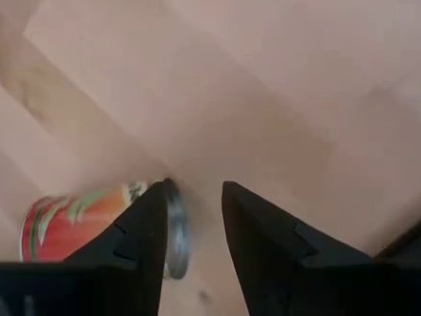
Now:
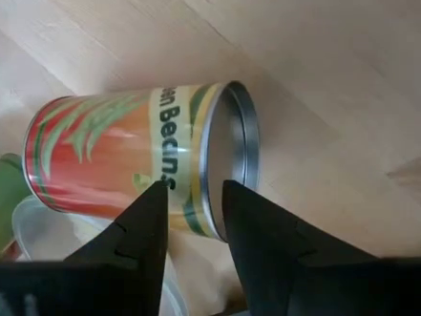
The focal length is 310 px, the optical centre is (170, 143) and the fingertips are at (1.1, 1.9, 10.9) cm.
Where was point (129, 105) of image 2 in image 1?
[106, 192]
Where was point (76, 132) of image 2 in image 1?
[69, 210]
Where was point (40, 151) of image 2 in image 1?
[37, 226]
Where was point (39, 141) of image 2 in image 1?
[37, 221]
